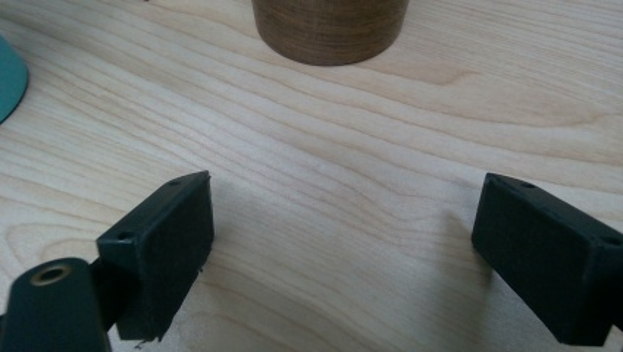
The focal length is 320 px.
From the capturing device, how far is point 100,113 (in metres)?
0.126

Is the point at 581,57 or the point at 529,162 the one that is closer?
the point at 529,162

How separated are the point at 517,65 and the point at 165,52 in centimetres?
15.5

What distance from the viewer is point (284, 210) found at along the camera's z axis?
107 mm

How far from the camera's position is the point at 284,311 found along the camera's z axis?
0.093m

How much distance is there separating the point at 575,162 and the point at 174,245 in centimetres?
13.5

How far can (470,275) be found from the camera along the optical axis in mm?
97

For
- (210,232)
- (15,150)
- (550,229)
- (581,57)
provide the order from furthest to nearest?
(581,57) → (15,150) → (210,232) → (550,229)

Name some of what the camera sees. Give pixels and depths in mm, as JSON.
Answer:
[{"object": "brown cup", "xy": [331, 28], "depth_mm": 119}]

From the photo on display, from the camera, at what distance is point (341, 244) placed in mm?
102

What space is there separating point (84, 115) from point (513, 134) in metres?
0.167

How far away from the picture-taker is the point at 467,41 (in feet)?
0.471

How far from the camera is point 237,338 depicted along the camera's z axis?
89 mm

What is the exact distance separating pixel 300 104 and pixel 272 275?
6.6 cm

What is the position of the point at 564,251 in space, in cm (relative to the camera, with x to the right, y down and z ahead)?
(4.9, 1.5, 6.2)

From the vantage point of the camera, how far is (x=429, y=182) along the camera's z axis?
0.111 metres

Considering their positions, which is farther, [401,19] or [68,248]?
[401,19]

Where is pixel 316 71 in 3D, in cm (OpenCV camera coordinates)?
(0.2, -4.4, 13.6)
